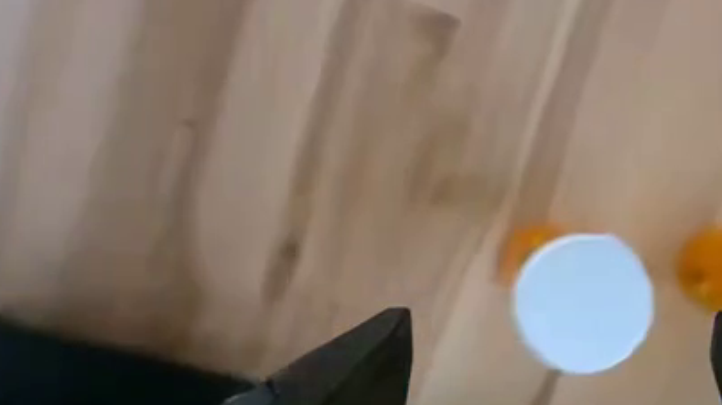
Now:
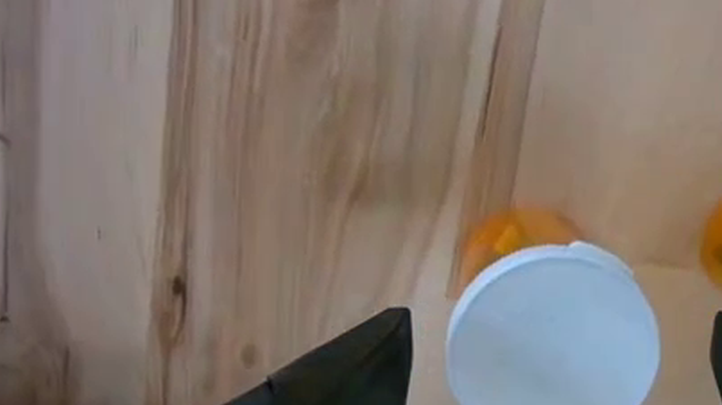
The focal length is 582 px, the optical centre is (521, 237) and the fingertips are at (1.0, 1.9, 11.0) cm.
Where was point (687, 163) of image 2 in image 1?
[673, 203]
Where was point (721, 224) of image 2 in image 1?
[694, 252]
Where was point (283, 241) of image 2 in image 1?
[376, 225]
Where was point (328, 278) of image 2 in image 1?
[404, 257]
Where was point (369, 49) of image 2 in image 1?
[461, 97]
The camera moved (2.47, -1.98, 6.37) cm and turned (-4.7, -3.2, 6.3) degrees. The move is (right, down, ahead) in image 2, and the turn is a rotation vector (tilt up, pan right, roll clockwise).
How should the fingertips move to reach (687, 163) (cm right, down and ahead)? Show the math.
In image 1: (673, 203)
Lens distortion: small
Corrected for the turn = (673, 203) rotated by (4.7, 3.2, -6.3) degrees = (702, 135)
Disparity in y = 135 - 163 = -28 px
Pixels from centre = 135 - 237 = -102 px
Depth = (focal length * move down - pixels from centre * move ahead) / disparity = (582 * (-1.98) - (-102) * 6.37) / (-28) = (-1152.36 - (-649.74)) / (-28) = -502.62 / (-28) = 18.0 cm
Right of the camera = (x - centre x) * depth / focal length = (687 - 521) * 18.0 / 582 = 5.1 cm
Down from the camera = (y - centre y) * depth / focal length = (163 - 237) * 18.0 / 582 = -2.3 cm
From the fingertips = (right, down, depth) - fingertips = (5.1, -2.3, 18.0) - (1.0, 1.9, 11.0) = (4.1, -4.2, 7.0) cm
If I closed now, would that point be between the fingertips? no
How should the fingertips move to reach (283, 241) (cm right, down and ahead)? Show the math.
In image 1: (376, 225)
Lens distortion: small
Corrected for the turn = (376, 225) rotated by (4.7, 3.2, -6.3) degrees = (406, 192)
Disparity in x = 406 - 283 = 123 px
Pixels from centre = 406 - 521 = -115 px
Depth = (focal length * move right - pixels from centre * move ahead) / disparity = (582 * 2.47 - (-115) * 6.37) / 123 = (1437.54 - (-732.55)) / 123 = 2170.09 / 123 = 17.6 cm
Right of the camera = (x - centre x) * depth / focal length = (283 - 521) * 17.6 / 582 = -7.2 cm
Down from the camera = (y - centre y) * depth / focal length = (241 - 237) * 17.6 / 582 = 0.1 cm
From the fingertips = (right, down, depth) - fingertips = (-7.2, 0.1, 17.6) - (1.0, 1.9, 11.0) = (-8.2, -1.8, 6.6) cm
If I closed now, would that point be between the fingertips? no
